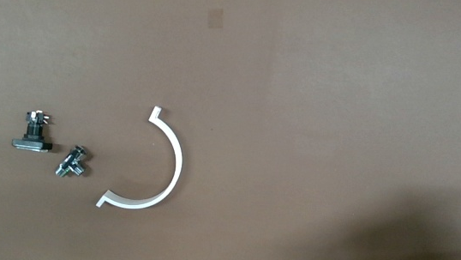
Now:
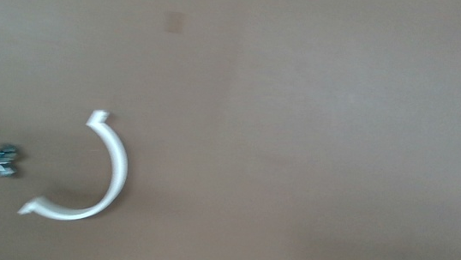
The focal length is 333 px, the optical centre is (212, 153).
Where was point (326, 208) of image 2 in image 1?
[373, 177]
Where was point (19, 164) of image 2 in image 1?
[88, 163]
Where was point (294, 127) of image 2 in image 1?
[335, 103]
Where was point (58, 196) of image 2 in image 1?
[125, 188]
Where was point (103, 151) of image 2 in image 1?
[160, 144]
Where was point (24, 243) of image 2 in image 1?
[98, 234]
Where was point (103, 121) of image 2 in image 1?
[158, 116]
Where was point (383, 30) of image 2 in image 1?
[414, 1]
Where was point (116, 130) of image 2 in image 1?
[171, 124]
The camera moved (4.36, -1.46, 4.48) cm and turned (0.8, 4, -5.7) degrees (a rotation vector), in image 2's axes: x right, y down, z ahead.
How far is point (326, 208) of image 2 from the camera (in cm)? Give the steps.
Match in image 1: (373, 177)
Lens distortion: small
With the camera's turn undone = (373, 177) rotated by (-0.8, -4, 5.7) degrees = (342, 195)
Parallax in x = 342 − 326 = 16 px
Pixels from centre = 342 − 212 = 130 px
Depth = (focal length × move right − pixels from centre × move ahead) ÷ parallax = (333 × 4.36 − 130 × 4.48) ÷ 16 = (1451.88 − 582.4) ÷ 16 = 869.48 ÷ 16 = 54.3 cm
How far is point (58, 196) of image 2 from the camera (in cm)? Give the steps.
Match in image 1: (125, 188)
Lens distortion: small
With the camera's turn undone = (125, 188) rotated by (-0.8, -4, 5.7) degrees = (96, 183)
Parallax in x = 96 − 58 = 38 px
Pixels from centre = 96 − 212 = -116 px
Depth = (focal length × move right − pixels from centre × move ahead) ÷ parallax = (333 × 4.36 − (-116) × 4.48) ÷ 38 = (1451.88 − (-519.68)) ÷ 38 = 1971.56 ÷ 38 = 51.9 cm
